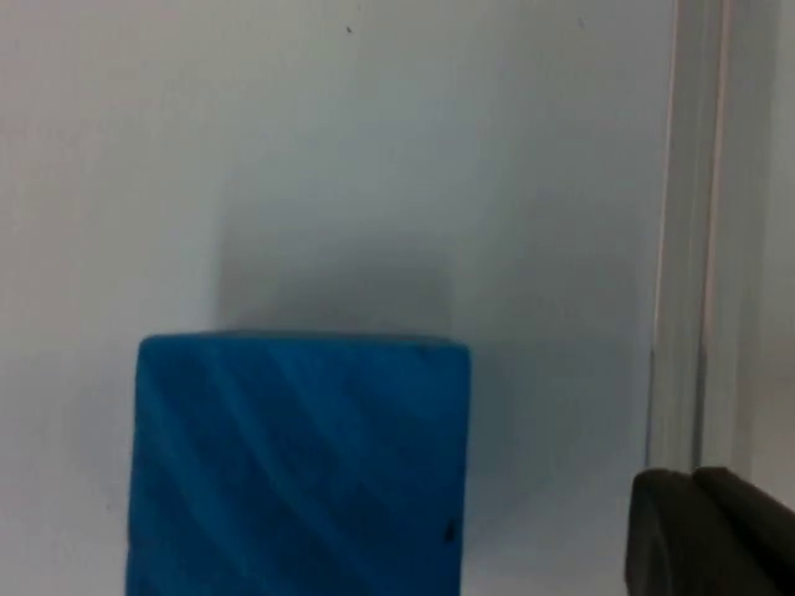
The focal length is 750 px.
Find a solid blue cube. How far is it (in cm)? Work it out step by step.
Position in the image: (299, 460)
Opposite edges: (132, 463), (464, 472)
Apparent span = sqrt((464 - 132)**2 + (472 - 463)**2) = 332 px
Physical span ~ 4.8 cm
Distance = focal length * physical span / apparent span = 750 * 4.8 / 332 = 10.8 cm
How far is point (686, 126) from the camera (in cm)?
15.9
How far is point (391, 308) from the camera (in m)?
0.160
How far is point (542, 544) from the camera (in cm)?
15.9
